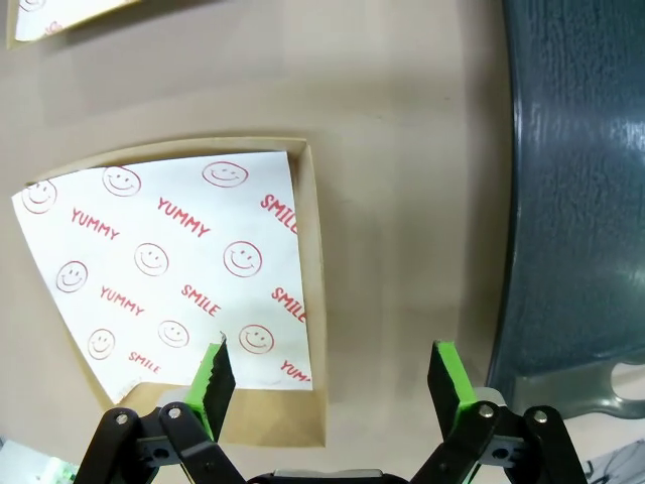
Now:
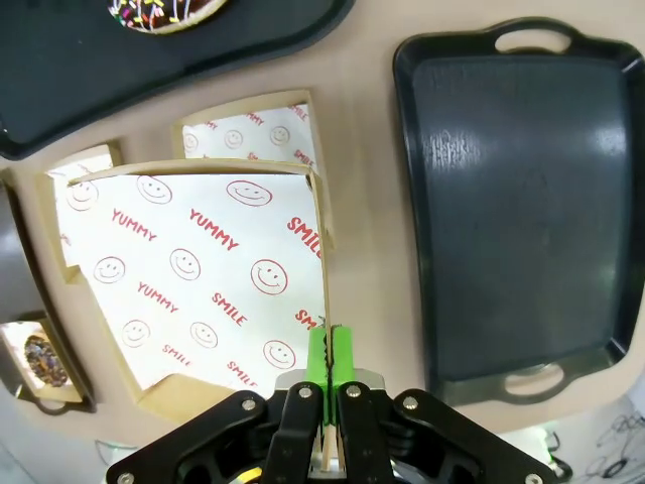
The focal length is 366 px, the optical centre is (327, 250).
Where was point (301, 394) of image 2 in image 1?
on the gripper
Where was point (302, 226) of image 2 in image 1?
moved
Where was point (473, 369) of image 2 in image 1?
[566, 350]
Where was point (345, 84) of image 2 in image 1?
out of view
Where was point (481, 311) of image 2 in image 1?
[606, 212]
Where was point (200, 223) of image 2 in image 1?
moved
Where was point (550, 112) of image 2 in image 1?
out of view
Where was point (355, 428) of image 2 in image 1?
on the gripper
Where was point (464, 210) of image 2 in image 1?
out of view
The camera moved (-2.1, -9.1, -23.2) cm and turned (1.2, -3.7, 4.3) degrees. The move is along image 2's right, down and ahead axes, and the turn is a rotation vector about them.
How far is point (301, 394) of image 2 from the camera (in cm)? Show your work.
Same point in image 1: it moves with the camera, so can't triangulate
Depth by eye: about 10.2 cm
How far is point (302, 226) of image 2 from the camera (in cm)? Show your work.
Same point in image 1: it moved, so can't triangulate
Depth by eye: about 13.6 cm
